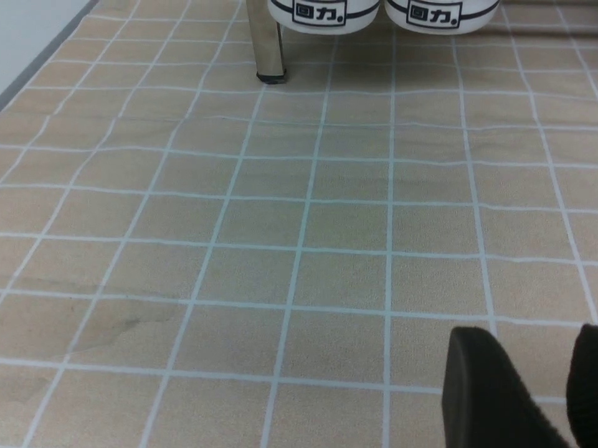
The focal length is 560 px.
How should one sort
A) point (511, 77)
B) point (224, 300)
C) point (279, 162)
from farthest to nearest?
point (511, 77) → point (279, 162) → point (224, 300)

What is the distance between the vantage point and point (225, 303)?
0.906 ft

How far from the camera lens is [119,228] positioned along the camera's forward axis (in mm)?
319

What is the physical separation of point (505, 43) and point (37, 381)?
40.7 cm

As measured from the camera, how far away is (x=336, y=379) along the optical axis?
0.242m

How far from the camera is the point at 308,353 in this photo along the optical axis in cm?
25.2

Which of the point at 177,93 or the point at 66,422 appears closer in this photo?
the point at 66,422

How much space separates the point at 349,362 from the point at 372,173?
0.134 metres

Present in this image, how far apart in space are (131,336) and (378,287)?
12.0cm

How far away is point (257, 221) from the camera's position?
317mm

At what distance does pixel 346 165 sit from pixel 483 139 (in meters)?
0.092

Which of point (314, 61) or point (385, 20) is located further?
point (385, 20)

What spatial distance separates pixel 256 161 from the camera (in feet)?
1.171

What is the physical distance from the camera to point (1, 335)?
27.1 centimetres

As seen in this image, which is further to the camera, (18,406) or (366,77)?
(366,77)

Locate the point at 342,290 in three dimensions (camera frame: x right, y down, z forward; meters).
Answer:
(0.022, 0.033, 0.278)

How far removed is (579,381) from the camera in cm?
10.9

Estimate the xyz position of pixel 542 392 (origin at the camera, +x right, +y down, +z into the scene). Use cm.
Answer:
(10.2, 7.0, 23.3)

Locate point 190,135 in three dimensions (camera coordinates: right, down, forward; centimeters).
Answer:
(-7.3, -6.0, 38.2)

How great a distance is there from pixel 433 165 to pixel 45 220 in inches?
9.09

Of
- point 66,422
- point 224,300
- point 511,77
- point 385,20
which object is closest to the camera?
point 66,422

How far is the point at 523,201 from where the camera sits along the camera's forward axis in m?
0.317

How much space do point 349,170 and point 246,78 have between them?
136 mm
